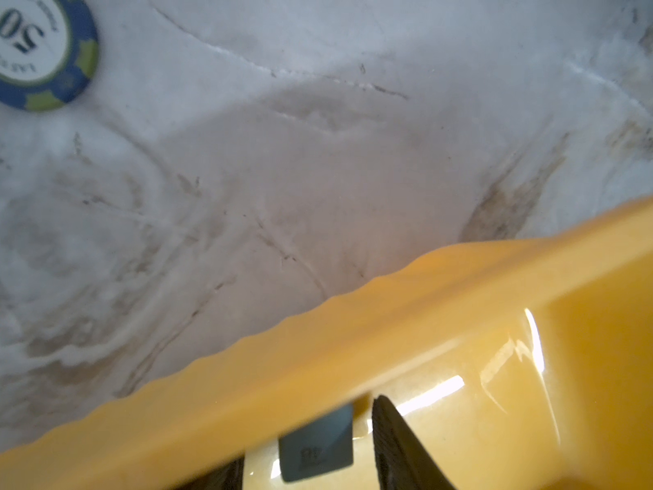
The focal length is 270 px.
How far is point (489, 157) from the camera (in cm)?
9.9
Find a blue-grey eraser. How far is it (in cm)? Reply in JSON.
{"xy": [317, 449], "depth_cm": 8.9}
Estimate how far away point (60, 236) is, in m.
0.087
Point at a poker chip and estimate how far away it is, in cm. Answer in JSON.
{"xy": [20, 51], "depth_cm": 8.0}
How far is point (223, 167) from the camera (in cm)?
9.0
